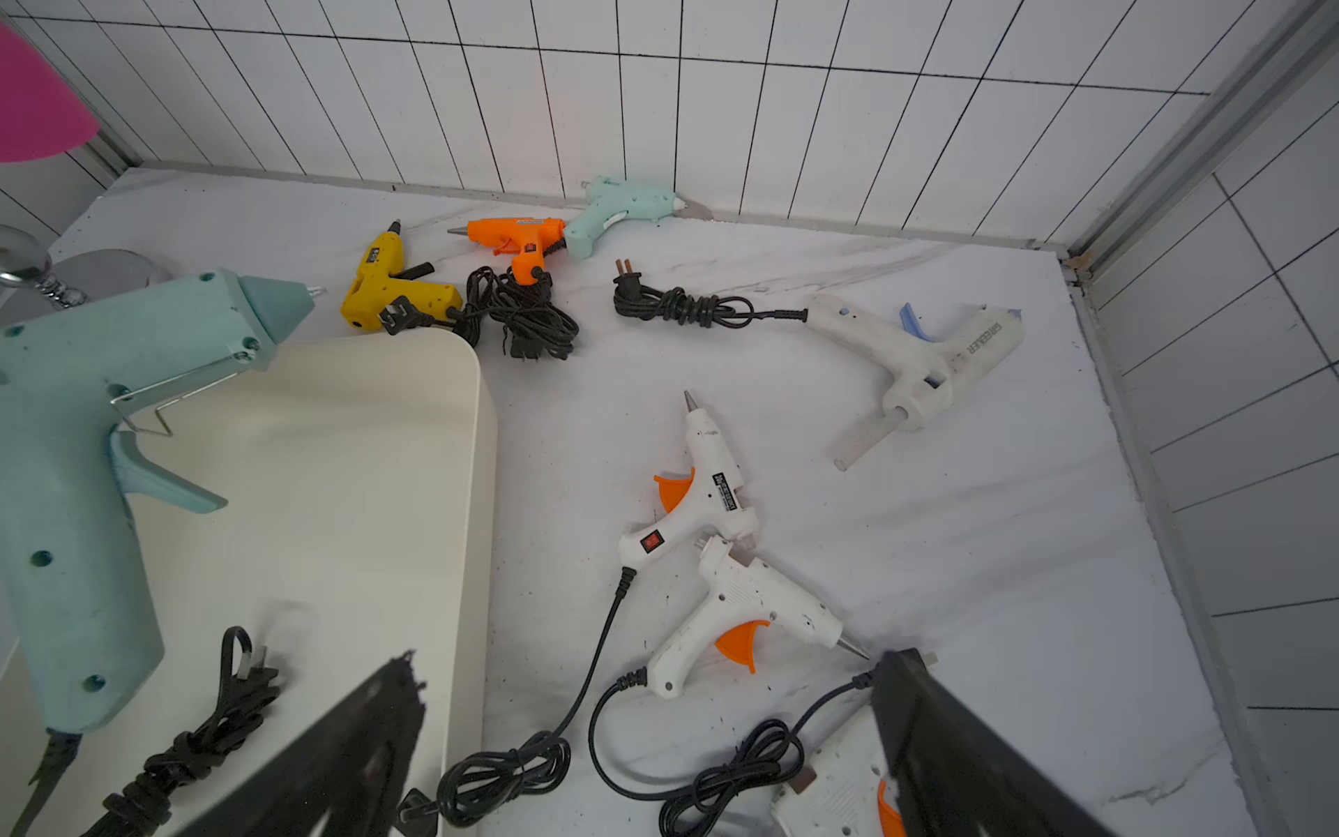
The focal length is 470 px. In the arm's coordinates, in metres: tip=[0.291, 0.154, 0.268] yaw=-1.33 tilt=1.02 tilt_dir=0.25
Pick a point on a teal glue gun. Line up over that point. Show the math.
Teal glue gun: at (118, 376)
Going straight down, the gripper lands at: (659, 717)
Error right in the picture ≈ -0.228 m
Error up in the picture ≈ 0.110 m
Picture right, in the arm's axes = (cos(yaw), sin(yaw)) = (cos(-1.33), sin(-1.33)) = (0.238, -0.971)
Picture up, in the arm's axes = (-sin(yaw), cos(yaw)) = (0.971, 0.238)
Move = error right × picture right + error up × picture up = -0.228 × (0.238, -0.971) + 0.110 × (0.971, 0.238) = (0.053, 0.248) m
Target = tip + move = (0.291, 0.154) + (0.053, 0.248) = (0.344, 0.402) m
Length of the move = √(0.053² + 0.248²) = 0.254 m
Lined up to begin with (within 0.02 m)? 0.254 ≥ 0.02, so no
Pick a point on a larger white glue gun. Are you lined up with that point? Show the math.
Larger white glue gun: at (936, 370)
Going straight down, the gripper lands at: (659, 717)
Error right in the picture ≈ 0.232 m
Error up in the picture ≈ 0.232 m
Picture right, in the arm's axes = (cos(yaw), sin(yaw)) = (cos(-1.33), sin(-1.33)) = (0.238, -0.971)
Picture up, in the arm's axes = (-sin(yaw), cos(yaw)) = (0.971, 0.238)
Move = error right × picture right + error up × picture up = 0.232 × (0.238, -0.971) + 0.232 × (0.971, 0.238) = (0.280, -0.170) m
Target = tip + move = (0.291, 0.154) + (0.280, -0.170) = (0.571, -0.016) m
Length of the move = √(0.280² + (-0.170)²) = 0.328 m
Lined up (within 0.02 m)? 0.328 ≥ 0.02, so no
